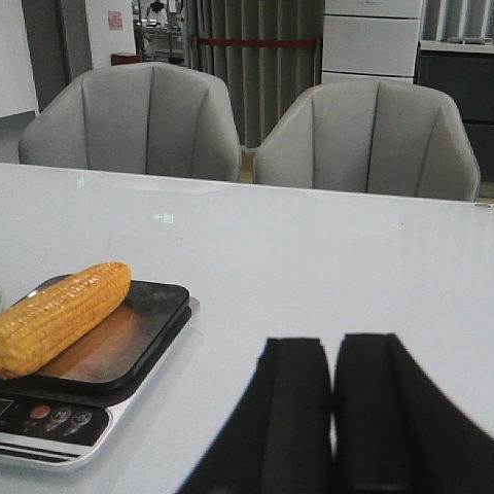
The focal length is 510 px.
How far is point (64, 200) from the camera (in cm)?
78.3
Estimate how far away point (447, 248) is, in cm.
67.4
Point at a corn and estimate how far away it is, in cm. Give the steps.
Location: (49, 319)
Endpoints: (42, 290), (73, 341)
Span in pixels = sqrt((73 - 42)**2 + (341 - 290)**2) = 60 px
Real span ~ 4.5 cm
Distance = focal length * real span / span in pixels = 510 * 4.5 / 60 = 38.2 cm
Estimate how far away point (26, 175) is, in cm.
88.9
